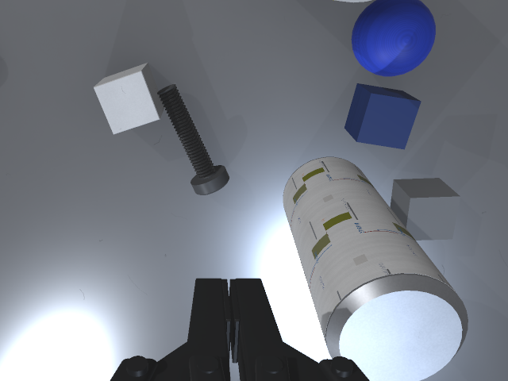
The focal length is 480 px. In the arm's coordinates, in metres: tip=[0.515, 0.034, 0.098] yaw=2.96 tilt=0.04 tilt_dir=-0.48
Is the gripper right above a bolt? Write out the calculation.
Bolt: at (193, 144)
Going straight down, the gripper lands at: (220, 135)
Gap right in the image ≈ -0.016 m
Gap up in the image ≈ -0.002 m
Image right, in the arm's axes = (cos(yaw), sin(yaw)) = (cos(2.96), sin(2.96)) = (-0.984, 0.181)
Image up, in the arm's axes = (-sin(yaw), cos(yaw)) = (-0.181, -0.984)
Move = gap right · image right + gap up · image up = -0.016 · (-0.984, 0.181) + (-0.002) · (-0.181, -0.984) = (0.016, -0.001) m
Goal = tip + move = (0.515, 0.034) + (0.016, -0.001) = (0.531, 0.033) m
Length of the move = √(0.016² + (-0.001)²) = 0.016 m
Lined up (within 0.02 m)? 0.016 < 0.02, so yes
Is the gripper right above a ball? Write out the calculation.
Ball: at (393, 36)
Going straight down, the gripper lands at: (220, 135)
Gap right in the image ≈ 0.079 m
Gap up in the image ≈ 0.061 m
Image right, in the arm's axes = (cos(yaw), sin(yaw)) = (cos(2.96), sin(2.96)) = (-0.984, 0.181)
Image up, in the arm's axes = (-sin(yaw), cos(yaw)) = (-0.181, -0.984)
Move = gap right · image right + gap up · image up = 0.079 · (-0.984, 0.181) + 0.061 · (-0.181, -0.984) = (-0.089, -0.046) m
Goal = tip + move = (0.515, 0.034) + (-0.089, -0.046) = (0.426, -0.012) m
Length of the move = √((-0.089)² + (-0.046)²) = 0.100 m
Lined up (within 0.02 m)? 0.100 ≥ 0.02, so no
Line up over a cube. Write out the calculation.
Cube: at (129, 98)
Going straight down, the gripper lands at: (220, 135)
Gap right in the image ≈ -0.049 m
Gap up in the image ≈ 0.027 m
Image right, in the arm's axes = (cos(yaw), sin(yaw)) = (cos(2.96), sin(2.96)) = (-0.984, 0.181)
Image up, in the arm's axes = (-sin(yaw), cos(yaw)) = (-0.181, -0.984)
Move = gap right · image right + gap up · image up = -0.049 · (-0.984, 0.181) + 0.027 · (-0.181, -0.984) = (0.043, -0.035) m
Goal = tip + move = (0.515, 0.034) + (0.043, -0.035) = (0.558, -0.001) m
Length of the move = √(0.043² + (-0.035)²) = 0.055 m
Already lined up (within 0.02 m)? 0.055 ≥ 0.02, so no
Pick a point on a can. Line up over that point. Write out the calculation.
Can: at (370, 276)
Going straight down, the gripper lands at: (220, 135)
Gap right in the image ≈ 0.054 m
Gap up in the image ≈ -0.015 m
Image right, in the arm's axes = (cos(yaw), sin(yaw)) = (cos(2.96), sin(2.96)) = (-0.984, 0.181)
Image up, in the arm's axes = (-sin(yaw), cos(yaw)) = (-0.181, -0.984)
Move = gap right · image right + gap up · image up = 0.054 · (-0.984, 0.181) + (-0.015) · (-0.181, -0.984) = (-0.050, 0.025) m
Goal = tip + move = (0.515, 0.034) + (-0.050, 0.025) = (0.465, 0.059) m
Length of the move = √((-0.050)² + 0.025²) = 0.056 m
Already lined up (within 0.02 m)? 0.056 ≥ 0.02, so no
